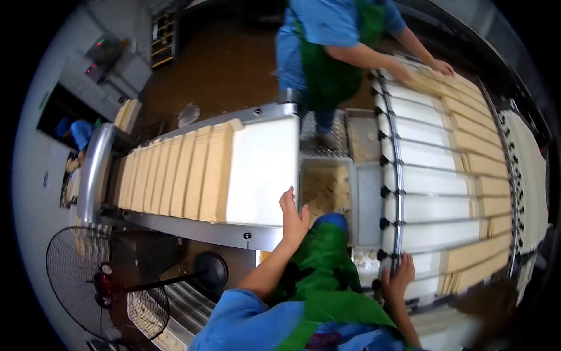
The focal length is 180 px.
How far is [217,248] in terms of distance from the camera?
55.19 inches

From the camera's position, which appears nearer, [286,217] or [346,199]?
[286,217]

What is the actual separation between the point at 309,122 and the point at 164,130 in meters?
1.92

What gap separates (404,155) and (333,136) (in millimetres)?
1056

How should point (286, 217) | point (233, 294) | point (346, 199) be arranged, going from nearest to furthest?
point (233, 294)
point (286, 217)
point (346, 199)

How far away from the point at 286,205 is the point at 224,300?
0.919ft

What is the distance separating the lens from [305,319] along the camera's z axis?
0.669ft

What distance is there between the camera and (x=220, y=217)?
595 millimetres

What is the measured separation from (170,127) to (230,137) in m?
1.96

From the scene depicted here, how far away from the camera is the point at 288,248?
422mm

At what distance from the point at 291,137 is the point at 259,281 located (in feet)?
1.53

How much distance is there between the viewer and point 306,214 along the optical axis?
0.47 metres

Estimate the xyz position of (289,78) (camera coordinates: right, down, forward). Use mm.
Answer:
(15, -498, 754)

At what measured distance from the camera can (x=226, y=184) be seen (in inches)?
24.92

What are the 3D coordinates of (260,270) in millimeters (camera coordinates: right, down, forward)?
(-59, 202, 377)

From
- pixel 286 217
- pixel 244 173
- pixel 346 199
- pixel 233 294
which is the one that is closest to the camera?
pixel 233 294

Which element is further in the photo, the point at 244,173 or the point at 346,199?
the point at 346,199

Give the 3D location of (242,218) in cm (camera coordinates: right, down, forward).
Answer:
(-15.3, 12.4, 60.3)

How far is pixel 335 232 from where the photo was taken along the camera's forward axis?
62.5cm

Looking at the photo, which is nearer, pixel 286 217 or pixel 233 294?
pixel 233 294

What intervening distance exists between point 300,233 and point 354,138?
4.273 ft

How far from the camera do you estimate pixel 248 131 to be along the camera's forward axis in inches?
26.21

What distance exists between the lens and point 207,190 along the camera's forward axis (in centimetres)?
61.4
